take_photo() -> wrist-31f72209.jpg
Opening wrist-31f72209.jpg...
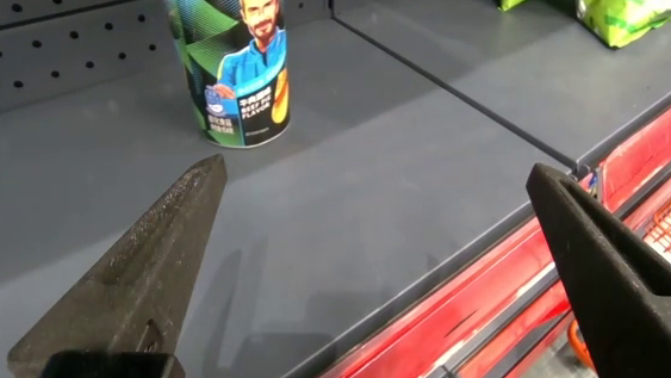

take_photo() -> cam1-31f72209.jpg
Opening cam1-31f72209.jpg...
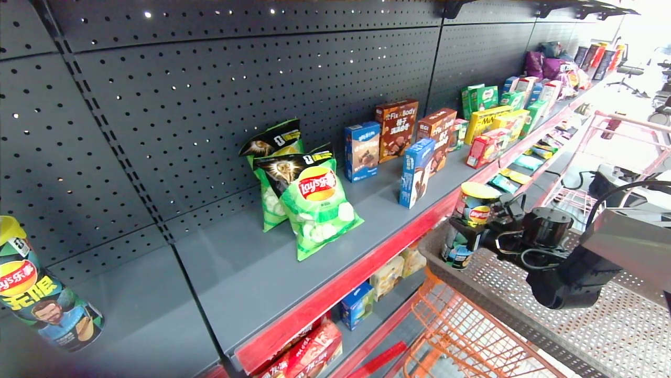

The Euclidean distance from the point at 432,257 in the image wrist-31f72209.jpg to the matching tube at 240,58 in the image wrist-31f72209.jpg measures sixteen centimetres.
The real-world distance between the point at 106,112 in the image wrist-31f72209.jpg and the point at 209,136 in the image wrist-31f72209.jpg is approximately nine centimetres.
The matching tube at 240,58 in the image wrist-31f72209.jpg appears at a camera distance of twenty-three centimetres.
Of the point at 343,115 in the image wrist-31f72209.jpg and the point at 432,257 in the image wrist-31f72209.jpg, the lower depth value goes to the point at 432,257 in the image wrist-31f72209.jpg.
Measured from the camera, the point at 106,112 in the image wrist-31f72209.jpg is thirty centimetres away.
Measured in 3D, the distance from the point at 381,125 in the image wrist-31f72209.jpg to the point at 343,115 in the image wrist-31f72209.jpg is three centimetres.
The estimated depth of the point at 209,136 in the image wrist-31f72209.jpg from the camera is twenty-seven centimetres.
